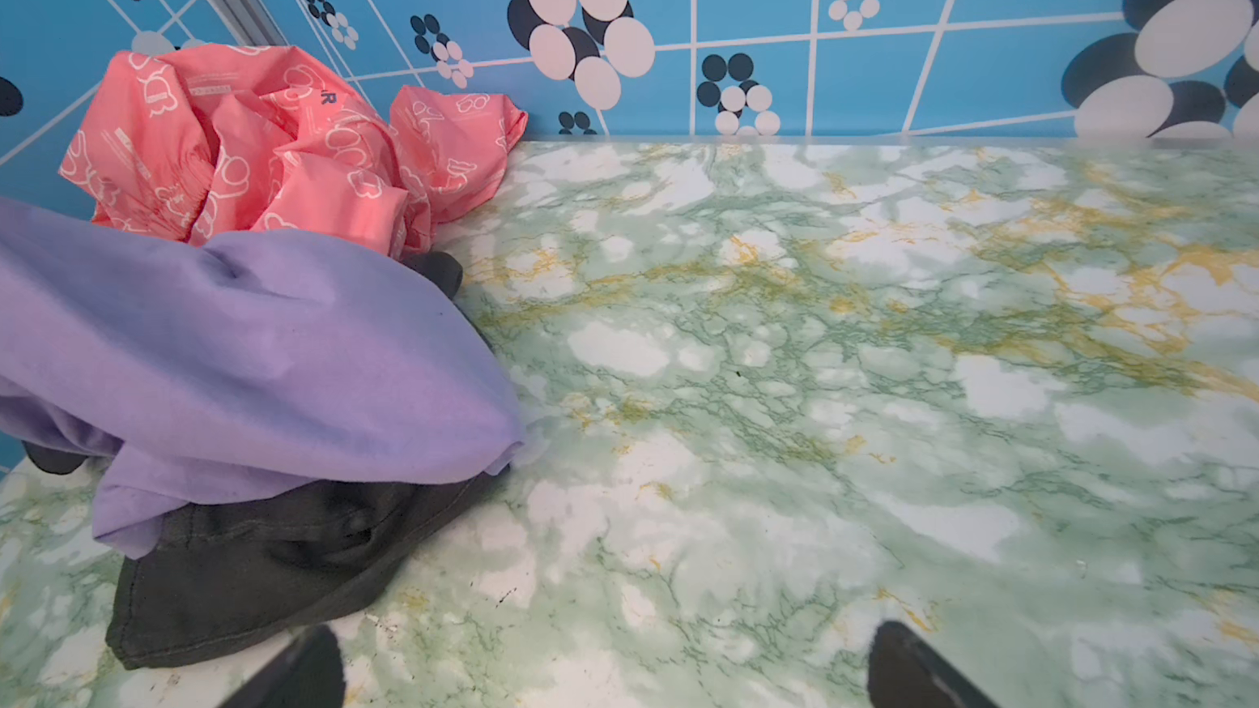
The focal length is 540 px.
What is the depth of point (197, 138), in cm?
39.4
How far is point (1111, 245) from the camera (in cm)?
35.4
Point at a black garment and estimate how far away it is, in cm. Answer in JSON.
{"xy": [248, 569], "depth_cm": 32.8}
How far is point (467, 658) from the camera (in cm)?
30.8
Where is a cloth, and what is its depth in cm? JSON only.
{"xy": [227, 138], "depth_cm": 39.8}
